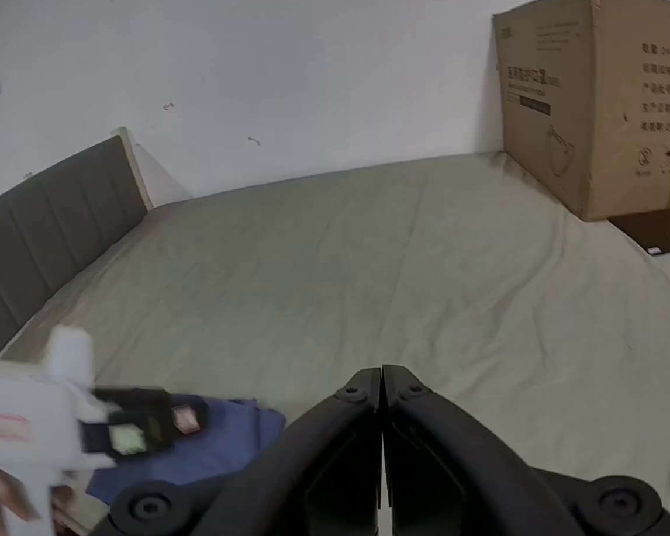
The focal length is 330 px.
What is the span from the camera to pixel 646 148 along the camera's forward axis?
1.464ft

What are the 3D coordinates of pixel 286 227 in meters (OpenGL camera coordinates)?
(-0.125, 0.101, -0.846)

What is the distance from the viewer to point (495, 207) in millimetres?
706

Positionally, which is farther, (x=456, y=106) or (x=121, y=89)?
(x=121, y=89)

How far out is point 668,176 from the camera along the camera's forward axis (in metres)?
0.463

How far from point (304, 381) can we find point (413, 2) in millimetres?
1117

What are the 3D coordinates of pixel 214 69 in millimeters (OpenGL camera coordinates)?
(-474, 708, -1038)

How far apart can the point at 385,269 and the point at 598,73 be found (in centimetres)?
55.9

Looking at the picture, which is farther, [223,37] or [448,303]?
[223,37]

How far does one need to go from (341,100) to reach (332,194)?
0.372 metres

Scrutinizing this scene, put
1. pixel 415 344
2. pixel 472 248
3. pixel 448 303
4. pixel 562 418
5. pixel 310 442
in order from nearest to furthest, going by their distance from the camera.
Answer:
1. pixel 310 442
2. pixel 562 418
3. pixel 415 344
4. pixel 448 303
5. pixel 472 248

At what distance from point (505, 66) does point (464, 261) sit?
766mm

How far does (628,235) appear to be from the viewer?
48.6cm

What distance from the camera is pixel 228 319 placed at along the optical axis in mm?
577

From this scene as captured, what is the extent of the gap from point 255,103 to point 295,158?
0.258 meters

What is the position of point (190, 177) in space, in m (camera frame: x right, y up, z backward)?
(-0.621, 0.359, -1.297)

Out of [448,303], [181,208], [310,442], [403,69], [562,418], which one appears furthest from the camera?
[181,208]

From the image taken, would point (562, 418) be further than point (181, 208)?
No

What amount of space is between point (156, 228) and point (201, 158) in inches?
13.71

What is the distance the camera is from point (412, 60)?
37.06 inches

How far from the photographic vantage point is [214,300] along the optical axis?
0.637 meters

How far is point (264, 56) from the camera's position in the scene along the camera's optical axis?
39.22 inches

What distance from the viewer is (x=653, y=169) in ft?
1.529
